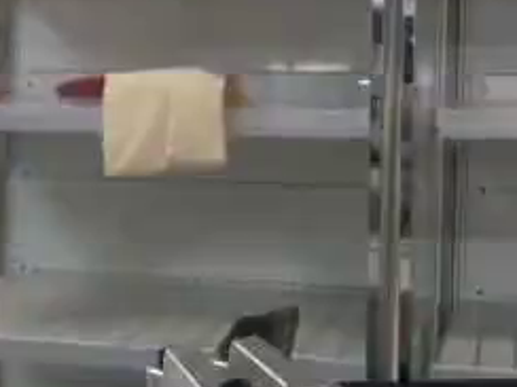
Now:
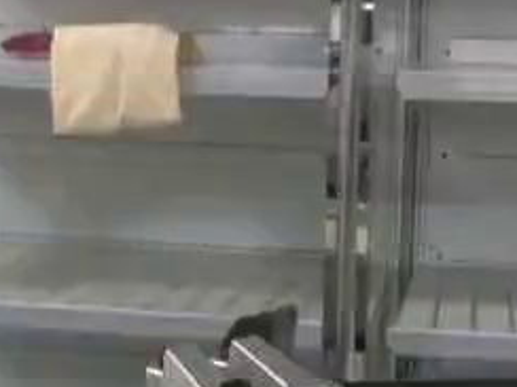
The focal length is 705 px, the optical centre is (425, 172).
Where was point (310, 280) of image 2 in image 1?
[352, 314]
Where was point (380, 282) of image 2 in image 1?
[423, 317]
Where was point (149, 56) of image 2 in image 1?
[196, 99]
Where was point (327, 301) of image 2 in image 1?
[370, 335]
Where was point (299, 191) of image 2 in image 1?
[343, 228]
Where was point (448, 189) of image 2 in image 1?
[488, 224]
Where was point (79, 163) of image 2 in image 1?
[127, 203]
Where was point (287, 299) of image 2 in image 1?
[329, 335]
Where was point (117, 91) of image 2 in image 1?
[165, 134]
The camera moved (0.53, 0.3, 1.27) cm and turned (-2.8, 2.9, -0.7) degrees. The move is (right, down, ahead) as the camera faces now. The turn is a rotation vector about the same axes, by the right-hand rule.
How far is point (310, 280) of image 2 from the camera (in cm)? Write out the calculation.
Same point in image 1: (352, 314)
Lens distortion: small
With the camera's turn undone = (352, 314) rotated by (2.8, -2.9, 0.7) degrees = (315, 278)
Disparity in x = 315 - 310 = 5 px, too small to triangulate
Depth by eye: about 123.3 cm
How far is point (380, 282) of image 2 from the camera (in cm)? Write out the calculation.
Same point in image 1: (423, 317)
Lens distortion: small
With the camera's turn undone = (423, 317) rotated by (2.8, -2.9, 0.7) degrees = (386, 281)
Disparity in x = 386 - 380 = 6 px, too small to triangulate
Depth by eye: about 96.2 cm
